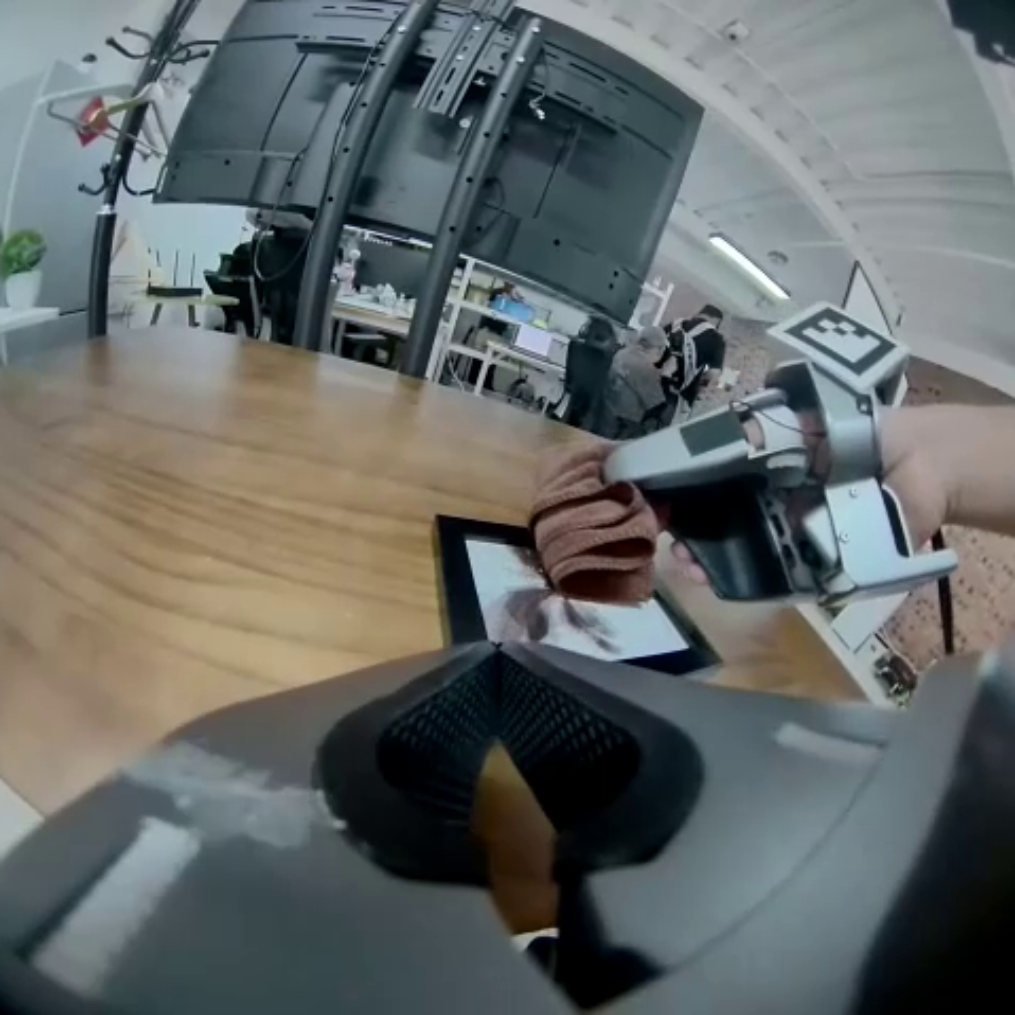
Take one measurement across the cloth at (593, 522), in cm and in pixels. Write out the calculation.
Actual span ≈ 6.8 cm
Edge pixels: (531, 510), (658, 536)
Span in the image = √((658 − 531)² + (536 − 510)²) = 130 px
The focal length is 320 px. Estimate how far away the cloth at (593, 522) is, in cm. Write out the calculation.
Distance = focal length × actual span ÷ span in the image = 320 × 6.8 ÷ 130 = 16.7 cm
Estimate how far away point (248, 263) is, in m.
1.369
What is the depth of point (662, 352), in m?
1.667
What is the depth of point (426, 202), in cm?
48.0
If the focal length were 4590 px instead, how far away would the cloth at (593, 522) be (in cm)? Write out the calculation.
Distance = focal length × actual span ÷ span in the image = 4590 × 6.8 ÷ 130 = 240.1 cm
